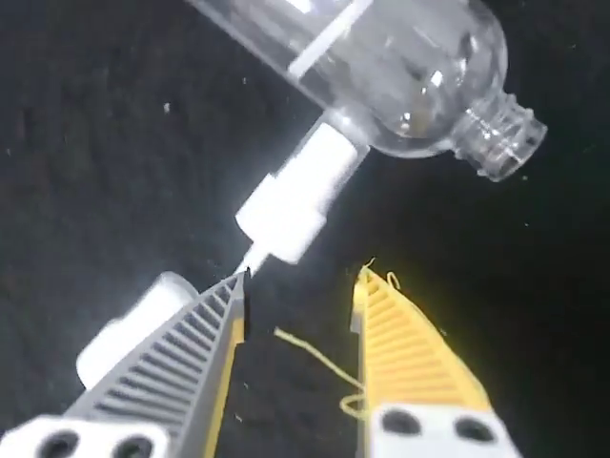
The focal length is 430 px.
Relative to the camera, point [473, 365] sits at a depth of 144 mm.
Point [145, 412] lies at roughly 79 mm from the camera.
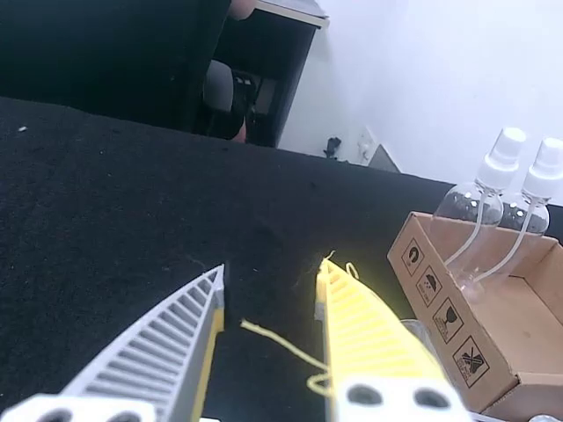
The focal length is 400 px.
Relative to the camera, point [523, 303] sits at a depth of 397 mm.
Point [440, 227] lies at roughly 368 mm from the camera.
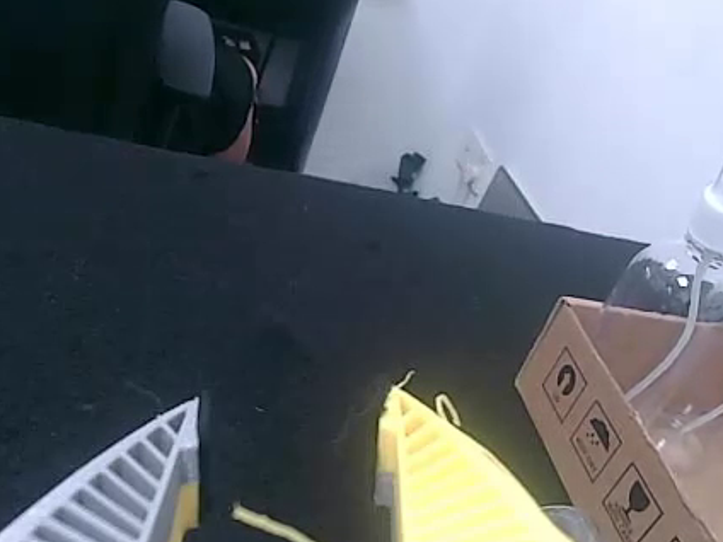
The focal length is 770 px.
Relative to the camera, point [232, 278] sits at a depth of 422 mm.
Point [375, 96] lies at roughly 1865 mm from the camera.
